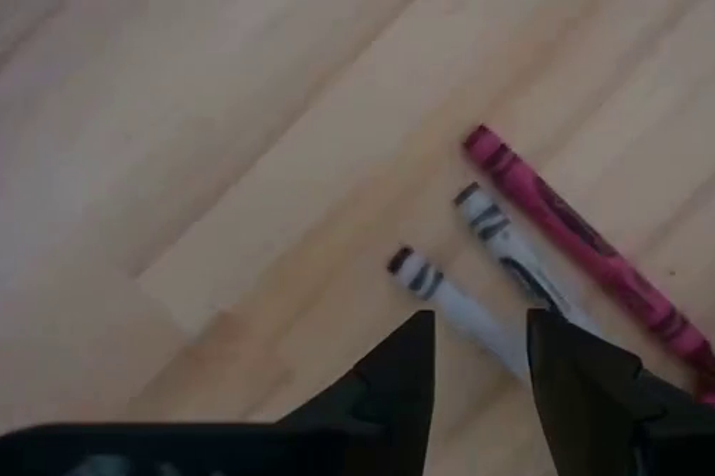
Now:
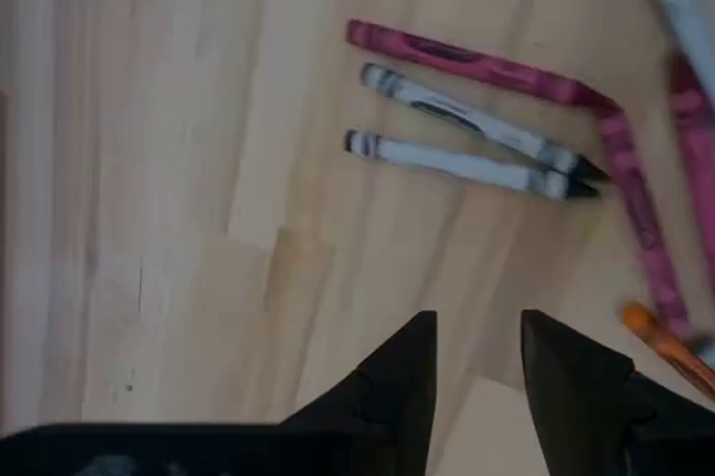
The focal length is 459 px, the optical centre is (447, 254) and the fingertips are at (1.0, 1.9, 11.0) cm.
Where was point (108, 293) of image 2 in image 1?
out of view
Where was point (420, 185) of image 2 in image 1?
[456, 358]
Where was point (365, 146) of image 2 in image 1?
[418, 278]
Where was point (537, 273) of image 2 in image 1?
out of view
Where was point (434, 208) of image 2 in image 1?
[466, 389]
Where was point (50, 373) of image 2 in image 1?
out of view
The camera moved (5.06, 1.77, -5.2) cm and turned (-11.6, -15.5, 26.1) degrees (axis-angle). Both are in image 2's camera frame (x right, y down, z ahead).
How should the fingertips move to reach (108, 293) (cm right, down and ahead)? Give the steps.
Same point in image 1: out of view, so can't triangulate
Depth by eye ≈ 20.9 cm
Right of the camera ≈ -15.6 cm
Down from the camera ≈ 1.8 cm
Offset = (right, down, depth) - fingertips = (-15.6, 1.8, 20.9) - (1.0, 1.9, 11.0) = (-16.6, -0.1, 9.9) cm
Between the fingers? no
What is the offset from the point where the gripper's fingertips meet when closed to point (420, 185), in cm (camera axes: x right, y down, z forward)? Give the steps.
Same point in image 1: (456, 358)
Lens distortion: small
Corrected for the turn = (456, 358) rotated by (11.6, 15.5, -26.1) degrees = (604, 225)
Parallax in x = 604 - 420 = 184 px
Pixels from centre = 604 - 447 = 157 px
Depth = (focal length · move right - pixels from centre · move ahead) / parallax = (459 · 5.06 - 157 · (-5.2)) / 184 = (2322.54 - (-816.4)) / 184 = 3138.94 / 184 = 17.1 cm
Right of the camera = (x - centre x) · depth / focal length = (420 - 447) · 17.1 / 459 = -1.0 cm
Down from the camera = (y - centre y) · depth / focal length = (185 - 254) · 17.1 / 459 = -2.6 cm
Offset = (right, down, depth) - fingertips = (-1.0, -2.6, 17.1) - (1.0, 1.9, 11.0) = (-2.0, -4.5, 6.1) cm
Between the fingers? no
